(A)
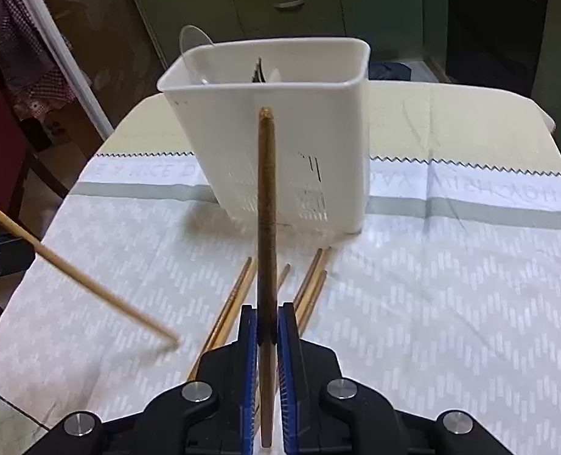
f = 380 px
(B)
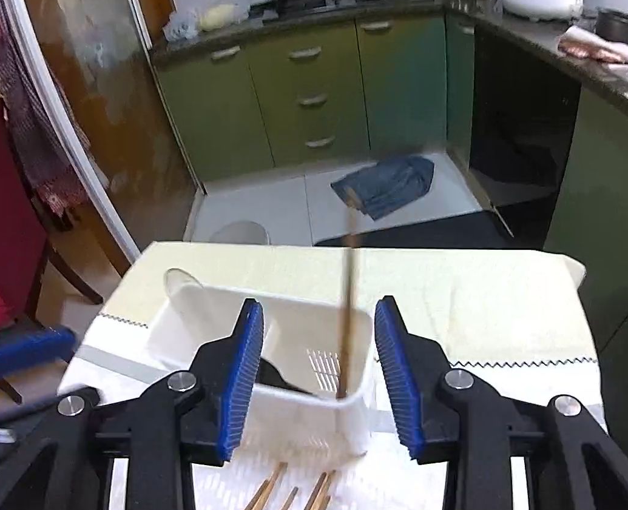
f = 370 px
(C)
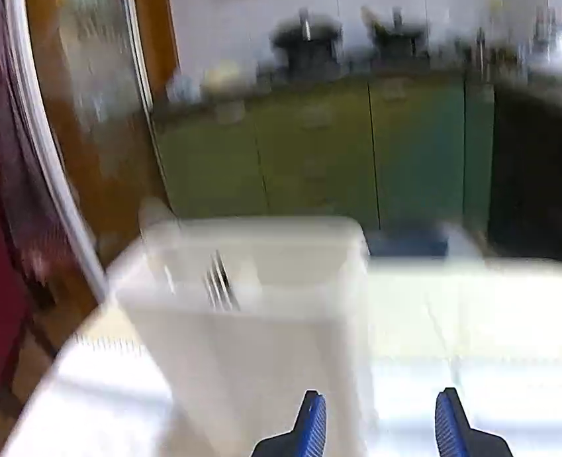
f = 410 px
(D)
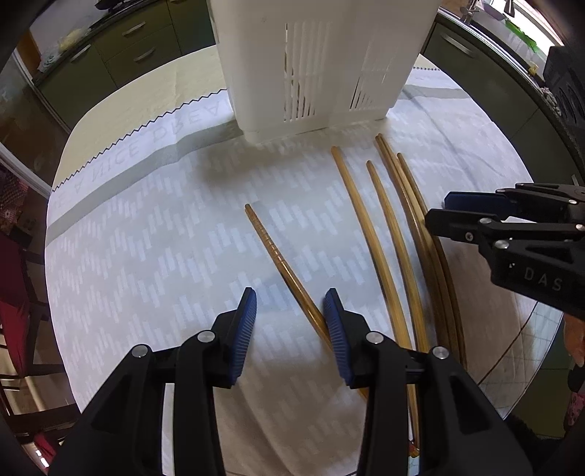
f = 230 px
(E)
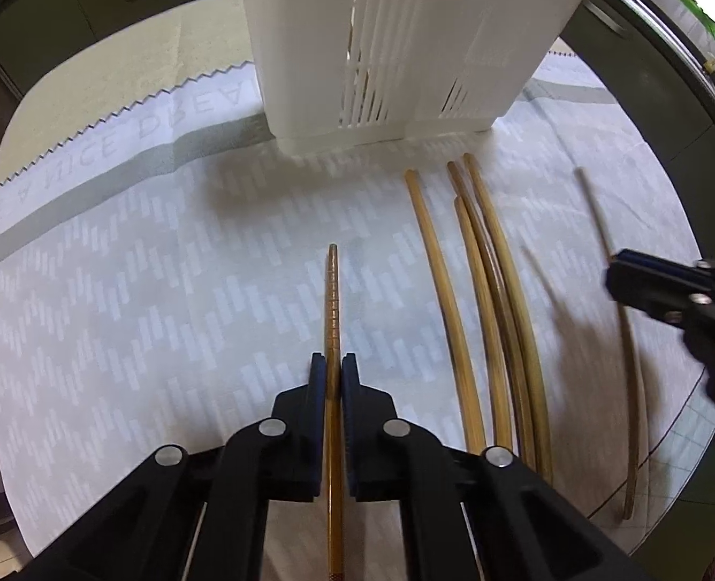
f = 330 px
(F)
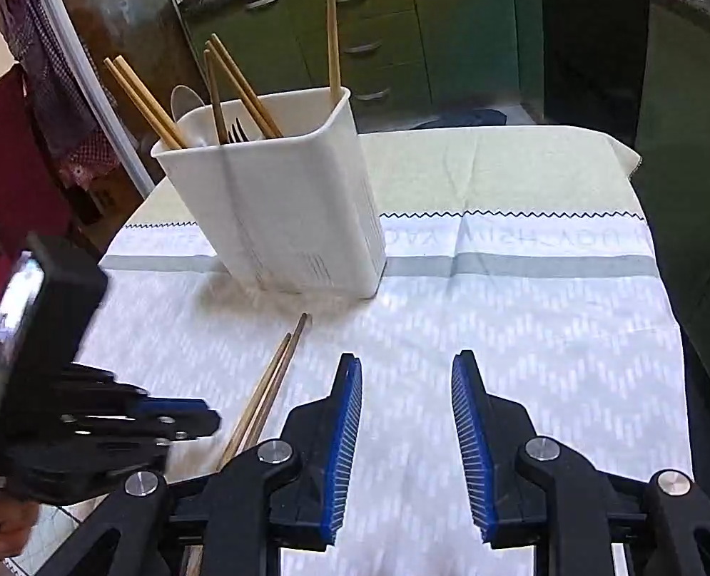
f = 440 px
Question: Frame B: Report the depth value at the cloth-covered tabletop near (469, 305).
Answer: 14.9 inches

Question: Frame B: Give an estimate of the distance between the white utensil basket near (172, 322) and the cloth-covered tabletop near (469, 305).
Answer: 11.8 inches

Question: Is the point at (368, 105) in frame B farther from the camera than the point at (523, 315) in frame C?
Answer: yes

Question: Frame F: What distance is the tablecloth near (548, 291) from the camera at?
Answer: 12.3 inches

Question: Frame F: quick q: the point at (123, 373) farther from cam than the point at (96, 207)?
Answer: no

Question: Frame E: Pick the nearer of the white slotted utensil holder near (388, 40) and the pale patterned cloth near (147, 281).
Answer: the white slotted utensil holder

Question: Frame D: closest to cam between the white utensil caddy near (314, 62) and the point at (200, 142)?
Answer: the white utensil caddy near (314, 62)

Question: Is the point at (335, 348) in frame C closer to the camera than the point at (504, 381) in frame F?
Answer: yes

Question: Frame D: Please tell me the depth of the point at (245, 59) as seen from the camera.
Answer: 3.3 inches

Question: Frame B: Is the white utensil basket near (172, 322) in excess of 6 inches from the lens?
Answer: yes

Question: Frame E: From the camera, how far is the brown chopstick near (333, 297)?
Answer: 5.5 inches

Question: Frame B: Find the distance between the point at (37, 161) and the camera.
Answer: 37.9 inches

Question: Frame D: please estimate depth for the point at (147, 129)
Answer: 6.7 inches

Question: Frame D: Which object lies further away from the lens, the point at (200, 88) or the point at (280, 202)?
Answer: the point at (200, 88)

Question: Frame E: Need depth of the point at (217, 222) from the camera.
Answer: 5.6 inches

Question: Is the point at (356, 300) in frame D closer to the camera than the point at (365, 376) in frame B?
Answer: yes

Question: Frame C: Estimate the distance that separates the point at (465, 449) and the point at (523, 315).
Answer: 12.6 inches

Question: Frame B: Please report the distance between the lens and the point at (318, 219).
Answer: 64.3 inches

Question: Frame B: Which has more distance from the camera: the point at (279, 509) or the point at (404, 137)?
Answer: the point at (404, 137)

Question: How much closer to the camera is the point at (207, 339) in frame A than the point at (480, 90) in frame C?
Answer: 41.7 inches

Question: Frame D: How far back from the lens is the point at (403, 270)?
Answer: 5.2 inches

